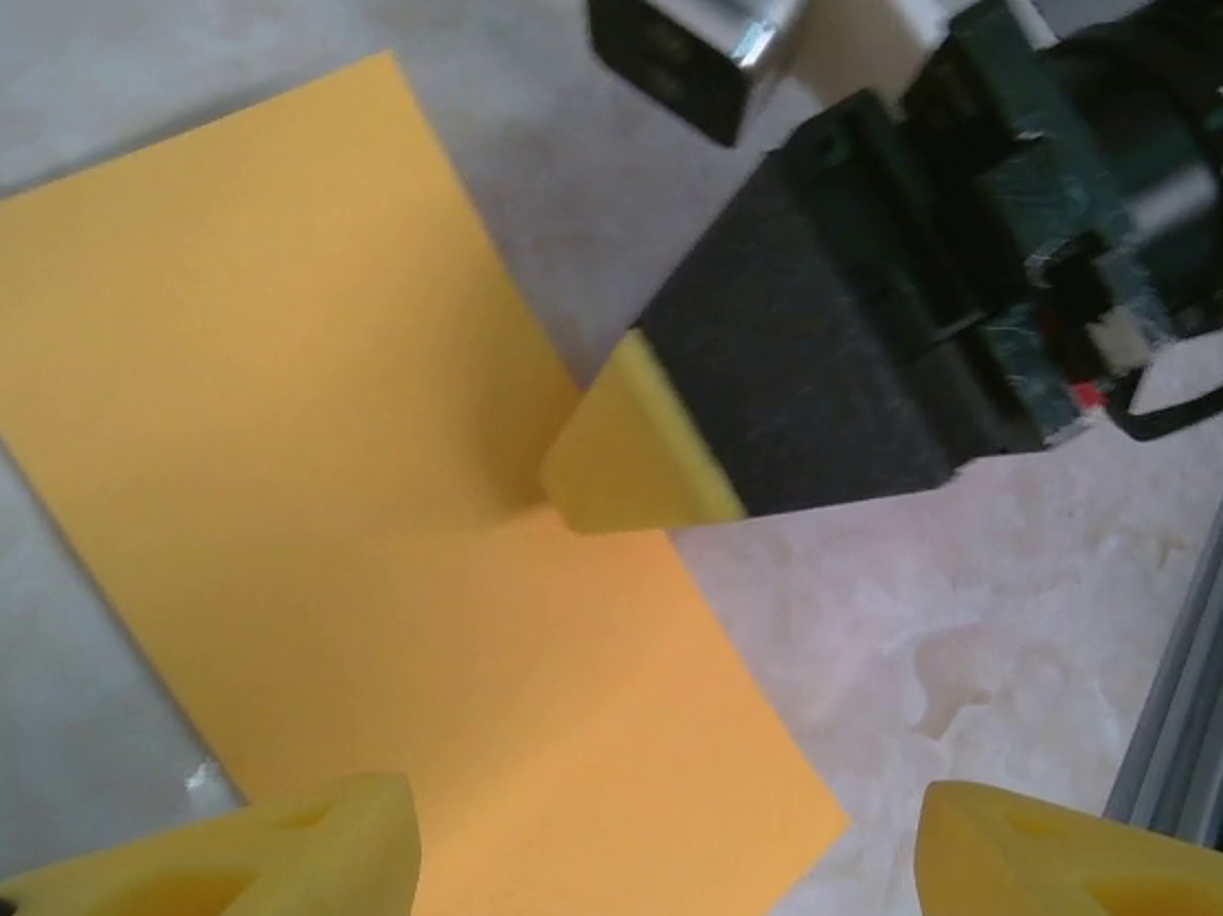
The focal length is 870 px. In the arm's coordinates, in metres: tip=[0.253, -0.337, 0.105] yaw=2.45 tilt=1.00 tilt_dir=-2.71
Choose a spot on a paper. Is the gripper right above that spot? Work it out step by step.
Paper: pixel (268, 374)
Where the gripper would land: (400, 841)
Offset right in the picture ≈ -0.039 m
Offset up in the picture ≈ 0.088 m
Picture right, in the arm's axes = (cos(yaw), sin(yaw)) = (cos(2.45), sin(2.45)) = (-0.770, 0.638)
Picture up, in the arm's axes = (-sin(yaw), cos(yaw)) = (-0.638, -0.770)
Move = offset right · picture right + offset up · picture up = -0.039 · (-0.770, 0.638) + 0.088 · (-0.638, -0.770) = (-0.026, -0.093) m
Target = tip + move = (0.253, -0.337) + (-0.026, -0.093) = (0.227, -0.430) m
Length of the move = √((-0.026)² + (-0.093)²) = 0.097 m
Lined up (within 0.02 m)? 0.097 ≥ 0.02, so no
